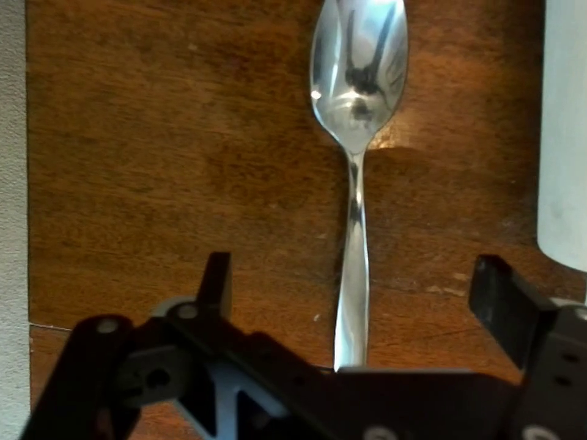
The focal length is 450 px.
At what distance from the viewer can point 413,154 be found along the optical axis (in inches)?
8.21

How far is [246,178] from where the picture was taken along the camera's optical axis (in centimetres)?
20.9

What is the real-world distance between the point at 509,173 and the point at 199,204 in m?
0.145

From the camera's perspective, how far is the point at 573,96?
0.166m

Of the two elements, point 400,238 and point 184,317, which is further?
point 400,238

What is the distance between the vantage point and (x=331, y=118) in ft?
0.636

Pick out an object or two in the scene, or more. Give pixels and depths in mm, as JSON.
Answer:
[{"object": "spoon", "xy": [356, 208], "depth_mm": 214}]

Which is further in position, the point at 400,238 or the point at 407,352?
the point at 407,352

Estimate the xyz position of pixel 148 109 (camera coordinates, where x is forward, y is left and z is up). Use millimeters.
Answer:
(197, 65, 50)

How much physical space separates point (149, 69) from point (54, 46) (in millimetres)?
41

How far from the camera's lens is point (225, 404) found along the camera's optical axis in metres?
0.096

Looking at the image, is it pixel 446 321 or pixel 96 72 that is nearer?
pixel 96 72

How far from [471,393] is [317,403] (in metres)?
0.035

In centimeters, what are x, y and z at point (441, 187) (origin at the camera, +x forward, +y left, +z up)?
(21.4, -6.8, 1.5)

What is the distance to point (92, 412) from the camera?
7.9cm

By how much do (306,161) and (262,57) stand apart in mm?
50

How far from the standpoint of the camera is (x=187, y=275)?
0.223m

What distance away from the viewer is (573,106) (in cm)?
16.7
